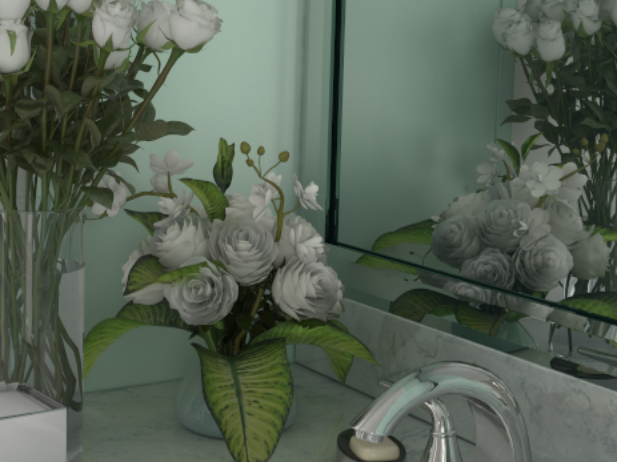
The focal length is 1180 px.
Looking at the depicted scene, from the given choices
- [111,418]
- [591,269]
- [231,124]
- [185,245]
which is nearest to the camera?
[591,269]

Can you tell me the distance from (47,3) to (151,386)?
67cm

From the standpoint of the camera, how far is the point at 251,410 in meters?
1.41

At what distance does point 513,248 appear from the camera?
149 cm

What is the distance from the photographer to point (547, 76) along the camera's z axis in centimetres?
141

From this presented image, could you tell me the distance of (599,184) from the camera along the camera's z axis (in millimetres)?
1354

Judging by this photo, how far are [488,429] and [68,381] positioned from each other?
0.54 m

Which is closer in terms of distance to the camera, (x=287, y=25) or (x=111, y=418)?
(x=111, y=418)

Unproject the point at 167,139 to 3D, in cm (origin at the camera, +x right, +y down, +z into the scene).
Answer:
(-21, -14, 174)

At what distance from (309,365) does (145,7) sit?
25.4 inches

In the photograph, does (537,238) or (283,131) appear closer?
(537,238)

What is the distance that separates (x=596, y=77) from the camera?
1.35m

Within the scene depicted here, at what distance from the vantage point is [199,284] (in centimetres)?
146

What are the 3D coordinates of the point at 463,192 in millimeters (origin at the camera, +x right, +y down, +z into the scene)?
(205, -52, 1561)

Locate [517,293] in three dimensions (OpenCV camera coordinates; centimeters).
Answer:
(26, 8, 148)

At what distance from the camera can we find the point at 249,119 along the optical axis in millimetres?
1815

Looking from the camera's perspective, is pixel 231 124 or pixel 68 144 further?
pixel 231 124

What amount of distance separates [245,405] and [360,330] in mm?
376

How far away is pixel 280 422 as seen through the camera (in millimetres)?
1390

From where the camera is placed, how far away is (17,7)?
4.24 feet

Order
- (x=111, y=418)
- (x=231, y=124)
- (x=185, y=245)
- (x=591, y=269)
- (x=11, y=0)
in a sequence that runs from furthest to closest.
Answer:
(x=231, y=124), (x=111, y=418), (x=185, y=245), (x=591, y=269), (x=11, y=0)

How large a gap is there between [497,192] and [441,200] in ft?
0.37

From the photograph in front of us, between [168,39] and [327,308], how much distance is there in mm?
396
